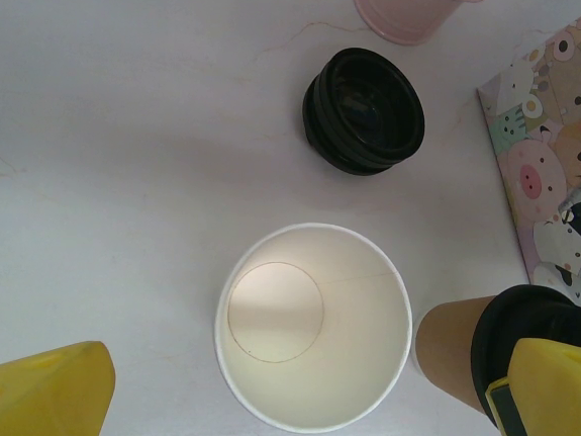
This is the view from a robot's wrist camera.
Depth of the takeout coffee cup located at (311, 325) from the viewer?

The depth of the takeout coffee cup located at (311, 325) is 256 millimeters.

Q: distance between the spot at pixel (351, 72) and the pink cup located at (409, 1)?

The distance from the spot at pixel (351, 72) to the pink cup located at (409, 1) is 79 millimeters.

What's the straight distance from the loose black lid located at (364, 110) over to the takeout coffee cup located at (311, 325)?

A straight line from the loose black lid located at (364, 110) to the takeout coffee cup located at (311, 325) would be 160 millimeters long.

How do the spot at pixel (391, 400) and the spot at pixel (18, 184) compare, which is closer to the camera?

In the comparison between the spot at pixel (391, 400) and the spot at pixel (18, 184), the closer to the camera is the spot at pixel (18, 184).

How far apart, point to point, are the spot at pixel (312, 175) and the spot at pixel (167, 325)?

The 3D distance between the spot at pixel (312, 175) and the spot at pixel (167, 325) comes to 149 millimeters.

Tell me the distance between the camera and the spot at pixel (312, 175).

The range from the camera to the spot at pixel (312, 175) is 308 millimeters.

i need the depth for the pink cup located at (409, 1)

As far as I can tell, the pink cup located at (409, 1) is 306 millimeters from the camera.

